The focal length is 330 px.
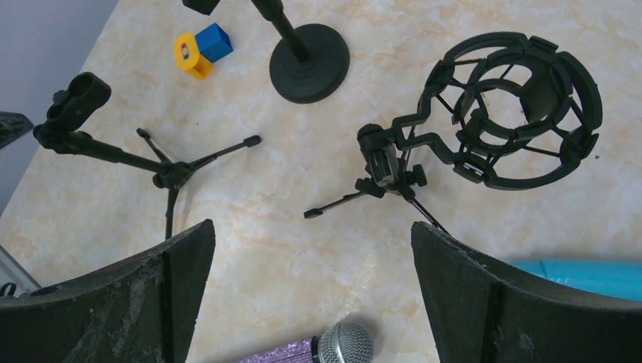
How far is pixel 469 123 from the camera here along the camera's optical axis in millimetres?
192

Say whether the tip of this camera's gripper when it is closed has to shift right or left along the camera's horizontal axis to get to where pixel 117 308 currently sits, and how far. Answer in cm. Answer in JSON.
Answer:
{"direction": "left", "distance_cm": 4.4}

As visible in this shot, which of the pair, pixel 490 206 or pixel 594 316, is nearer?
pixel 594 316

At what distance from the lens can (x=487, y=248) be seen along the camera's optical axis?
334 mm

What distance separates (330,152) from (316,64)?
0.12 m

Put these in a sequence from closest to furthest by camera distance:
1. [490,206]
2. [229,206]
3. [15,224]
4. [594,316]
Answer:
[594,316]
[490,206]
[229,206]
[15,224]

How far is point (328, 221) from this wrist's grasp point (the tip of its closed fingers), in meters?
0.24

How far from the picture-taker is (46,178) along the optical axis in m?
0.56

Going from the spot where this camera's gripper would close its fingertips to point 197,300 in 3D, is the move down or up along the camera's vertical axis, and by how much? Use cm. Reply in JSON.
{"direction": "down", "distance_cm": 2.5}

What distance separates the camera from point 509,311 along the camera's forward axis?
0.241 feet

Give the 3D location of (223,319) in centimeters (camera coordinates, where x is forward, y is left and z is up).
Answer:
(41.0, 12.3, -17.1)

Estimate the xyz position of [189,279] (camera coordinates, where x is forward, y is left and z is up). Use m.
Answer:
(0.118, 0.048, -0.035)

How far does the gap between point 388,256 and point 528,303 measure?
0.992ft

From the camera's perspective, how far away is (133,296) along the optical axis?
0.08 meters

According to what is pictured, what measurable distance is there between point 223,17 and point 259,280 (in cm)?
39.9

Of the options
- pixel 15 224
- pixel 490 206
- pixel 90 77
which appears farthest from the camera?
pixel 15 224

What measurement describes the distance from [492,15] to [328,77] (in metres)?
0.20

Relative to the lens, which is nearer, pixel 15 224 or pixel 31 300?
pixel 31 300

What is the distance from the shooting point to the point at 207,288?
0.43 meters

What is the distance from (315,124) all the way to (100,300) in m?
0.37

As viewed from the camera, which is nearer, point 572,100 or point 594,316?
point 594,316

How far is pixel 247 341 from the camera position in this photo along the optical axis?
395 millimetres

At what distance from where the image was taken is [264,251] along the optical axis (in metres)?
0.41

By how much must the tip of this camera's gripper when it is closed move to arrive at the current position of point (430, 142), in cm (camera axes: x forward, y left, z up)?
(4.0, -6.7, 4.4)

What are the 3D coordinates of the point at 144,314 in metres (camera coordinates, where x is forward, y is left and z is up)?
(0.088, 0.048, -0.036)

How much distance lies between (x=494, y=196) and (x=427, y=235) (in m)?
0.26

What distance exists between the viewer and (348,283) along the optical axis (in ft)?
1.22
